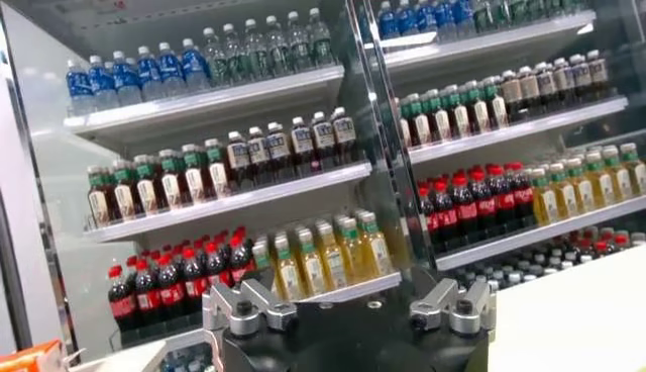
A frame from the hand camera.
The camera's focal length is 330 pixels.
**Check whether the distance from the camera to pixel [522, 92] exceeds 700 mm.**
yes

**In this image, which is closer: pixel [72, 327] or pixel [465, 200]? Use a full sentence.**
From the camera's viewpoint, the closer of pixel [72, 327] and pixel [465, 200] is pixel [72, 327].

**Give me the depth of pixel [396, 287]. A rough figure will do. Tell me briefly.**
The image puts pixel [396, 287] at a depth of 1050 mm.

**Give me the range from the camera to pixel [118, 31]. A rough figure will do. Tell me briefly.**
In camera coordinates, pixel [118, 31] has a depth of 1167 mm.

